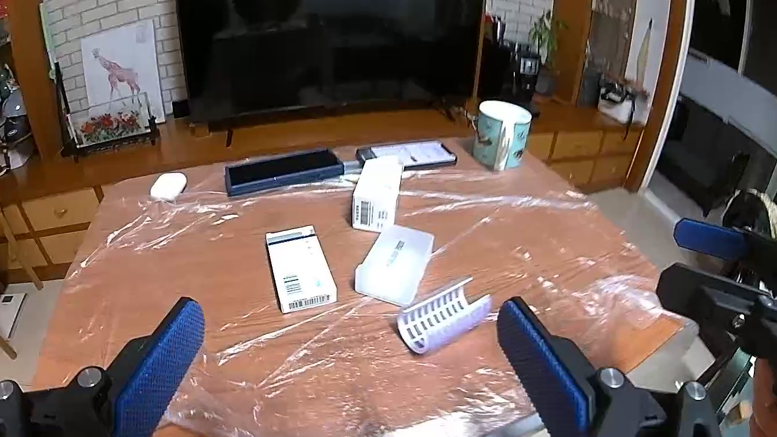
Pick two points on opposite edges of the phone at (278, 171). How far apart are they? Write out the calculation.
Physical size ≈ 15.5 cm
Opposite edges: (225, 182), (339, 160)
Size in the image = √((339 - 225)² + (182 - 160)²) = 116 px
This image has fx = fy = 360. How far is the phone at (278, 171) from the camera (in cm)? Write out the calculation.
Depth = focal length · physical size / size in the image = 360 · 15.5 / 116 = 48.1 cm
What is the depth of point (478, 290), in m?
0.32
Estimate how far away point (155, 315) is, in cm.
28.4
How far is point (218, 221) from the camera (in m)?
0.40
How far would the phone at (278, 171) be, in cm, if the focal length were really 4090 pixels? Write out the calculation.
Depth = focal length · physical size / size in the image = 4090 · 15.5 / 116 = 546.5 cm
